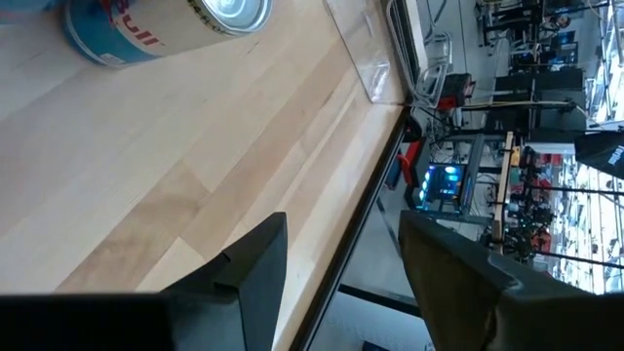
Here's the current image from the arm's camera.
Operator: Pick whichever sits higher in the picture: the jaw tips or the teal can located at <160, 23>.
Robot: The teal can located at <160, 23>
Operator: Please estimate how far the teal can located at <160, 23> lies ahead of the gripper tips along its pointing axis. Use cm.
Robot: 7.9 centimetres
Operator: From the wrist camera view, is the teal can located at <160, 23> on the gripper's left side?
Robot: Yes
